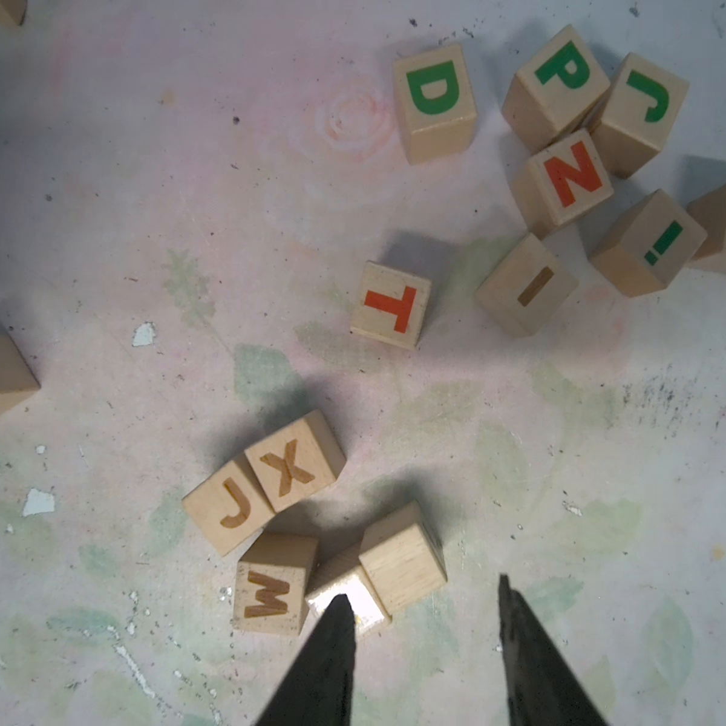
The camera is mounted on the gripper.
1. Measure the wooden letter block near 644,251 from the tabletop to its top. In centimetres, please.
3.0cm.
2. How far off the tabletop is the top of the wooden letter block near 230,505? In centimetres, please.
3.0cm.
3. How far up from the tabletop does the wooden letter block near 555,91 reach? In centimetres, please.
3.0cm.
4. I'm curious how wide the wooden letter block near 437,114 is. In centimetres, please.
3.2cm.
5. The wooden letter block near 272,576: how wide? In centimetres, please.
3.0cm.
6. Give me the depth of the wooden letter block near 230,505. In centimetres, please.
17.6cm.
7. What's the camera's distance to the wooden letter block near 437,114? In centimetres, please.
17.0cm.
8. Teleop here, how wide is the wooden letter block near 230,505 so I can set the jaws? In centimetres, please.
3.1cm.
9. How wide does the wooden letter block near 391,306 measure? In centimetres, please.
2.8cm.
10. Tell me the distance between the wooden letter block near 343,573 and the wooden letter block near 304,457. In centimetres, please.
5.2cm.
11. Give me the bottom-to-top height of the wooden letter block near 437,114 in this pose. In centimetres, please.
3.0cm.
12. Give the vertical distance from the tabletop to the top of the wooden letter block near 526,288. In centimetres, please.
3.0cm.
